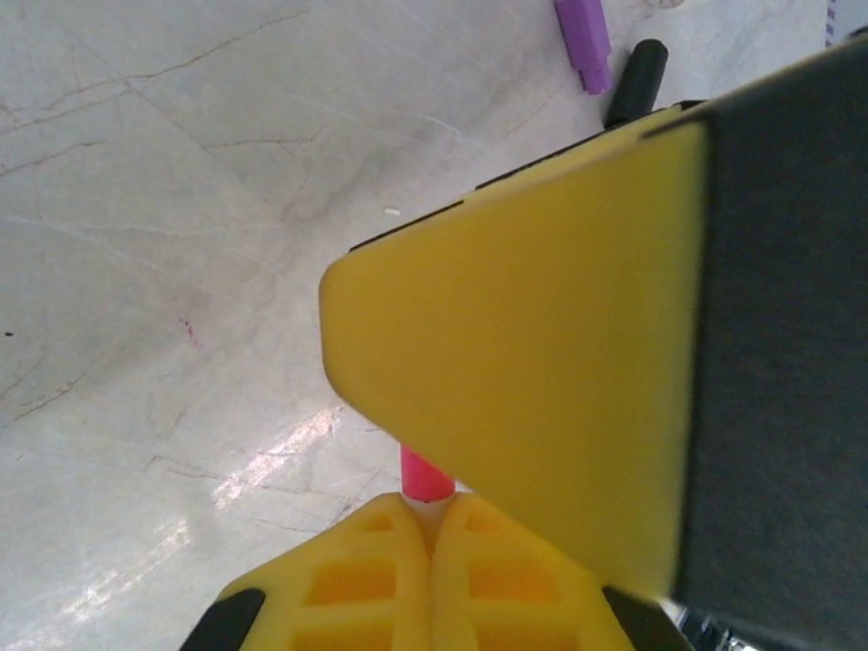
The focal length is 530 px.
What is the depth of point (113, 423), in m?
0.108
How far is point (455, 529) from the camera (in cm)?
7.7
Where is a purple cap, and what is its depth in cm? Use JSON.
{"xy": [583, 41], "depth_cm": 18.3}
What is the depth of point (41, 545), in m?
0.103
